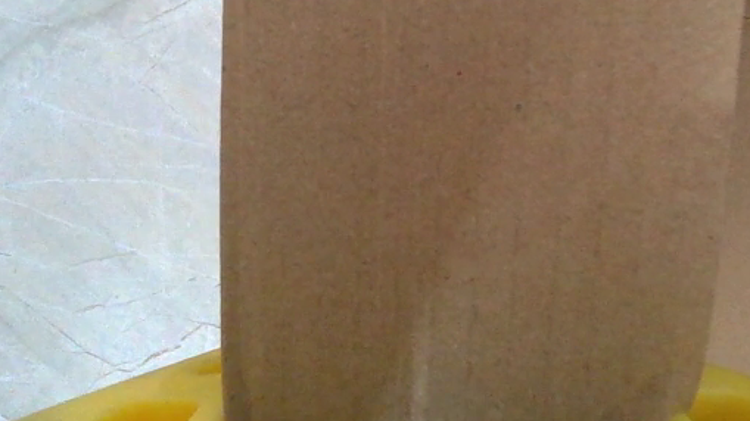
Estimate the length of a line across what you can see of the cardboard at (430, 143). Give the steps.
True size ~ 4.9 cm
Edge pixels: (223, 143), (726, 145)
Apparent size = sqrt((726 - 223)**2 + (145 - 143)**2) = 503 px
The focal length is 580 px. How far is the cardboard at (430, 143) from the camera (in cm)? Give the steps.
Distance from the camera = focal length * true size / apparent size = 580 * 4.9 / 503 = 5.7 cm
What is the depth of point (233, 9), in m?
0.057
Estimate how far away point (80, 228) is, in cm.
20.8
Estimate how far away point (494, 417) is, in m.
0.060
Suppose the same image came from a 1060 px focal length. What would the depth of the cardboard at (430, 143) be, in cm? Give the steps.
Distance from the camera = focal length * true size / apparent size = 1060 * 4.9 / 503 = 10.3 cm
